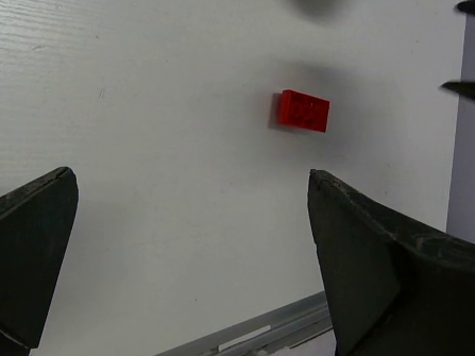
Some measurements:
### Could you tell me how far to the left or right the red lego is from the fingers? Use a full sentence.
Laterally, the red lego lies away from the gripper tips by 94 mm right.

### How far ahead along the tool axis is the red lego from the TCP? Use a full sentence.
In the gripper's forward direction, the gap from the tips to the red lego measures 179 mm.

